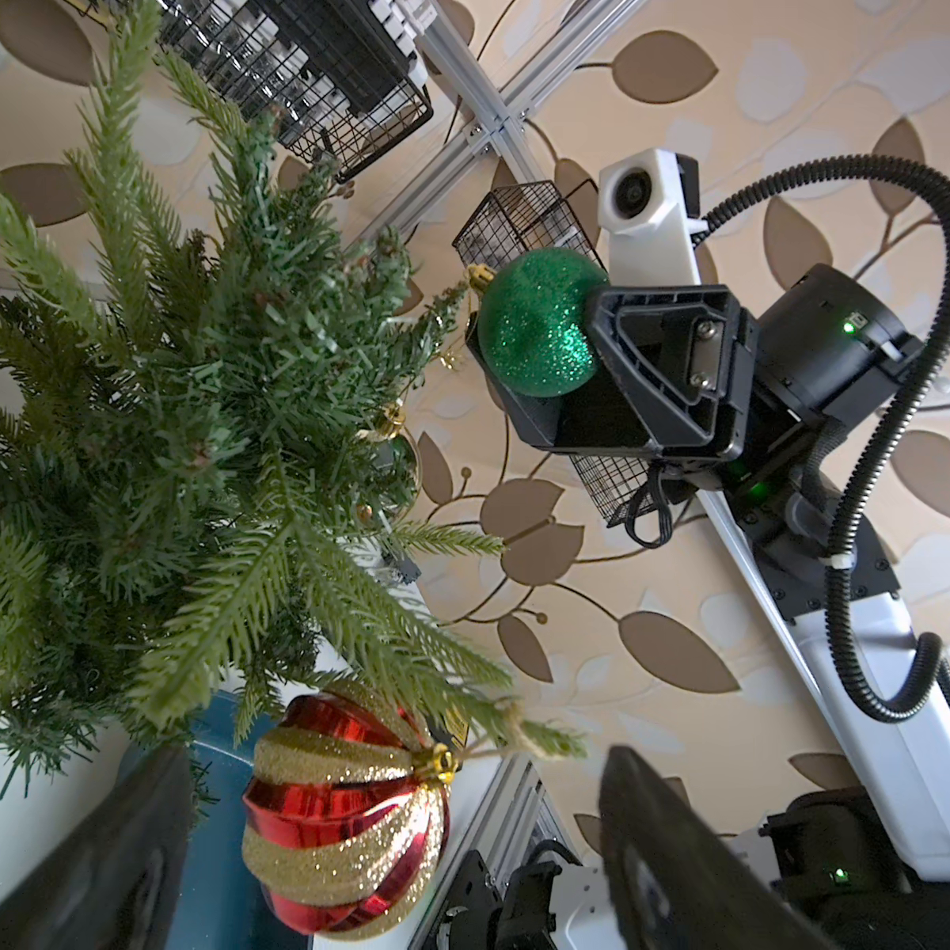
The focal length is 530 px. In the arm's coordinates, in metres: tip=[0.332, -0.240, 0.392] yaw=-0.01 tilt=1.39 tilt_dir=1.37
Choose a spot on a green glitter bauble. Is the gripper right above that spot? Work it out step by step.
Green glitter bauble: at (533, 326)
Where the gripper would land: left of the image
Error right in the image ≈ 0.044 m
Error up in the image ≈ 0.170 m
Image right, in the arm's axes = (cos(yaw), sin(yaw)) = (cos(-0.01), sin(-0.01)) = (1.000, -0.010)
Image up, in the arm's axes = (-sin(yaw), cos(yaw)) = (0.010, 1.000)
Move = error right * image right + error up * image up = 0.044 * (1.000, -0.010) + 0.170 * (0.010, 1.000) = (0.046, 0.170) m
New position = tip + move = (0.332, -0.240) + (0.046, 0.170) = (0.378, -0.070) m
Length of the move = sqrt(0.046^2 + 0.170^2) = 0.176 m
Lined up (within 0.02 m)? 0.176 >= 0.02, so no
